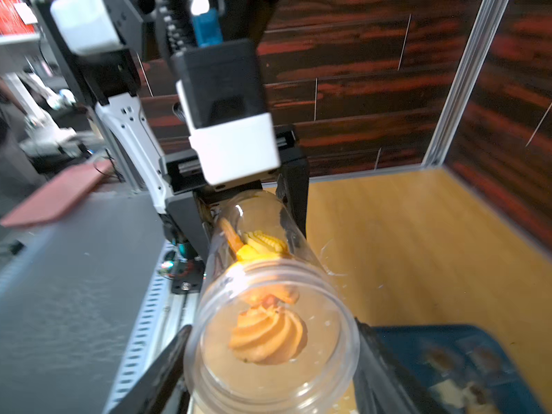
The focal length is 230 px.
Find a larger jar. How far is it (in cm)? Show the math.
Position in the image: (274, 345)
Endpoints: (200, 302), (342, 302)
Apparent size = 342 - 200 = 142 px
Physical size: about 5.2 cm
Depth = focal length * physical size / apparent size = 230 * 5.2 / 142 = 8.4 cm
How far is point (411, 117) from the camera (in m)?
0.708
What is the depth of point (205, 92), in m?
0.074
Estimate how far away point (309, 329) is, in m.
0.091
